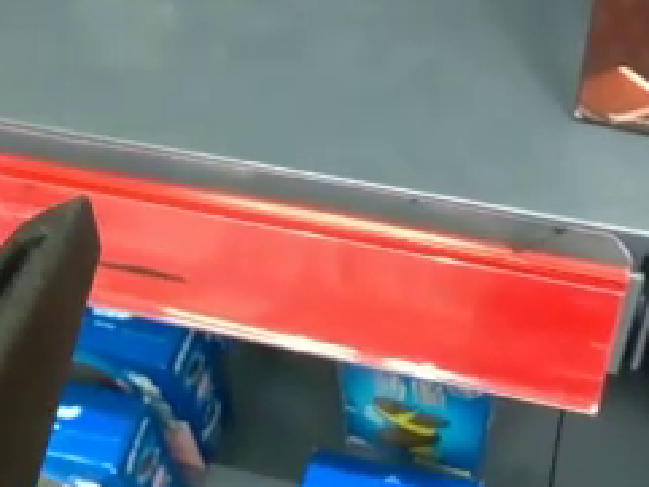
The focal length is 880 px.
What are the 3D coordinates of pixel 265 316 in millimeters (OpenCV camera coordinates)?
(-16, 20, 245)

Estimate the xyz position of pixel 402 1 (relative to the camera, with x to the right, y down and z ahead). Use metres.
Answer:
(0.025, -0.077, 0.278)

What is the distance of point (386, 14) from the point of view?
273 millimetres

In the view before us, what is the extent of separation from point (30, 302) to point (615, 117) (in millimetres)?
173

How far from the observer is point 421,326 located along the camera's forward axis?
0.752 feet

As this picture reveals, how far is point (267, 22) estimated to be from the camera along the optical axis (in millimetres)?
276

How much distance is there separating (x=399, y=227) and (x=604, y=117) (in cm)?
6.3

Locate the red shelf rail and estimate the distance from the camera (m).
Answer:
[327, 273], 0.231 m

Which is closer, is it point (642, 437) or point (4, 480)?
point (4, 480)

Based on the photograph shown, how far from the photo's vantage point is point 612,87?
22.0 cm

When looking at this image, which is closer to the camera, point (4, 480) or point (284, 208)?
point (4, 480)

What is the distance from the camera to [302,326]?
0.796 ft

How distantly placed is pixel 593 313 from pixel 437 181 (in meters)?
0.051

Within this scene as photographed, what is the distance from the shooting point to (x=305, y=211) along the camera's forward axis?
228 mm

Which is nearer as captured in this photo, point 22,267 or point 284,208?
point 22,267

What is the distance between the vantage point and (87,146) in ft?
0.810

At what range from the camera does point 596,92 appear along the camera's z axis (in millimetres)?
224

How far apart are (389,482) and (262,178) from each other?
29.8cm
